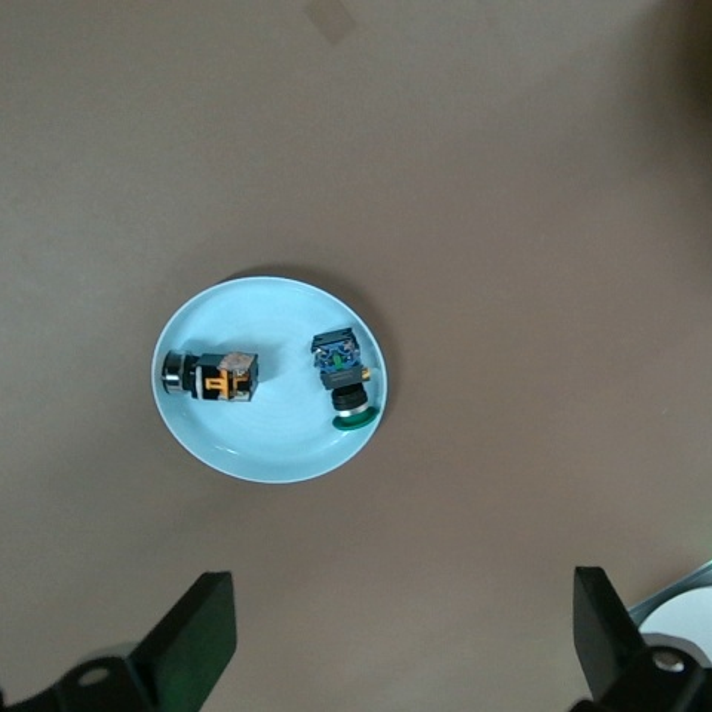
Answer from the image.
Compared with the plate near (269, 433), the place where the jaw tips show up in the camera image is lower.
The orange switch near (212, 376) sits 0.33 meters from the gripper's fingertips.
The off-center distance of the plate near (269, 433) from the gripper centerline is 0.14 meters to the left.
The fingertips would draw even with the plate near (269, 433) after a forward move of 0.34 meters.
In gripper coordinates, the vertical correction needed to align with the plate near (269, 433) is 0.03 meters down.
